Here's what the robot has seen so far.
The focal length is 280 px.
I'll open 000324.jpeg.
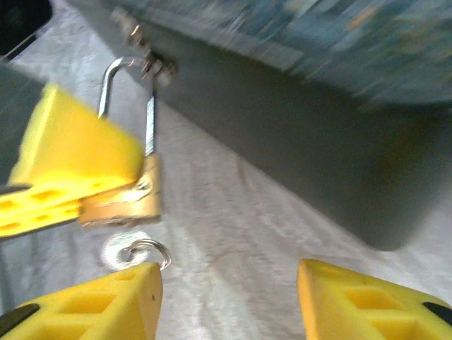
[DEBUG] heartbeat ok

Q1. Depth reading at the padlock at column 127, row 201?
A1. 10.1 cm

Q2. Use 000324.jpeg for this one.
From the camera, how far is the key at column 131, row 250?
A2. 17.7 cm

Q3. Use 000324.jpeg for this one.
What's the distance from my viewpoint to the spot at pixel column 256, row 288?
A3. 13.6 cm

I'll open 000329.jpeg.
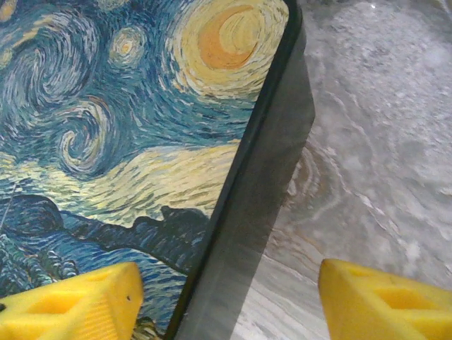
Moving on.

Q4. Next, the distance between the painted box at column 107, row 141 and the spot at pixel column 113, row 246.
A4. 4.3 cm

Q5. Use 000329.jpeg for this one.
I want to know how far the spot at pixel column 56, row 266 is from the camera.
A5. 11.2 cm

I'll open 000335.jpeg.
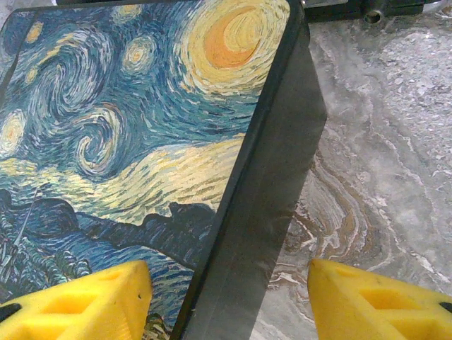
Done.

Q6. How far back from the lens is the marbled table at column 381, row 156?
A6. 14.7 cm

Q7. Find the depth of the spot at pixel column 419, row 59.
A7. 15.1 cm

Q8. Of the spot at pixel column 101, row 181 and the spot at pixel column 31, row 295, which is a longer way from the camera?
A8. the spot at pixel column 101, row 181

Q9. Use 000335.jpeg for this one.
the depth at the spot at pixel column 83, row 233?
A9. 11.3 cm

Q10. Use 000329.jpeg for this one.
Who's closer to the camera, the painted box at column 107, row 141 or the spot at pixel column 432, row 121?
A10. the painted box at column 107, row 141

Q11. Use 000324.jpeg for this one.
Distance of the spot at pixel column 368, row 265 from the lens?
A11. 12.0 cm

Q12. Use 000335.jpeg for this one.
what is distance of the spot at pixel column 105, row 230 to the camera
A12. 10.8 cm

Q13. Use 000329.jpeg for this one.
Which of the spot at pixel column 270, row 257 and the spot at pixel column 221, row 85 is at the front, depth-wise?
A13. the spot at pixel column 221, row 85

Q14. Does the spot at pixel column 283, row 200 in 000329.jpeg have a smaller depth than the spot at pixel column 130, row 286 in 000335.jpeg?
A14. nope

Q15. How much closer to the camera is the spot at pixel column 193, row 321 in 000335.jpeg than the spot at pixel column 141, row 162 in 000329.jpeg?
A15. 2.1 cm

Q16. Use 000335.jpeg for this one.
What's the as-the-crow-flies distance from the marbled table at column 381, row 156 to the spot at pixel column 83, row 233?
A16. 15.0 cm

